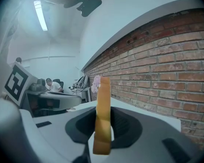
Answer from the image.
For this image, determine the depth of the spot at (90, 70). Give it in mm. approx. 1565 mm
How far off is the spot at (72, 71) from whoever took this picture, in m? approx. 2.270 m
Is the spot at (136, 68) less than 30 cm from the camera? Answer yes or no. no
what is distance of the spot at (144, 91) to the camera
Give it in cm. approx. 36.7 cm
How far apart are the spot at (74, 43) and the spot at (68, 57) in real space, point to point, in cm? approx. 75.1 cm
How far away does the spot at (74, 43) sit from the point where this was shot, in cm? approx. 223.9 cm
